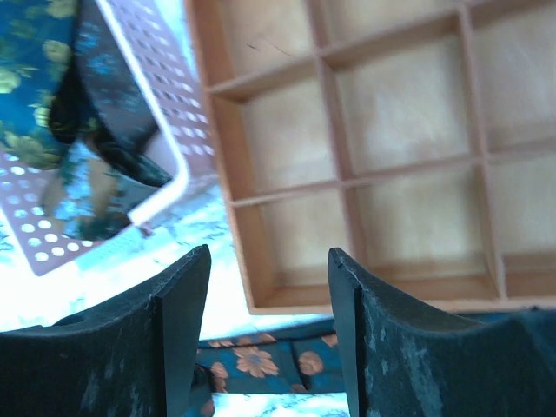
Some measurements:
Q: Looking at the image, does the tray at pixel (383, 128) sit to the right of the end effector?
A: Yes.
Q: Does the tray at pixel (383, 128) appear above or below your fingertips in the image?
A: Above.
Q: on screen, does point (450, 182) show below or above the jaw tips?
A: Above.
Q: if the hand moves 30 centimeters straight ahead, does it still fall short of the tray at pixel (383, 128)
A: No.
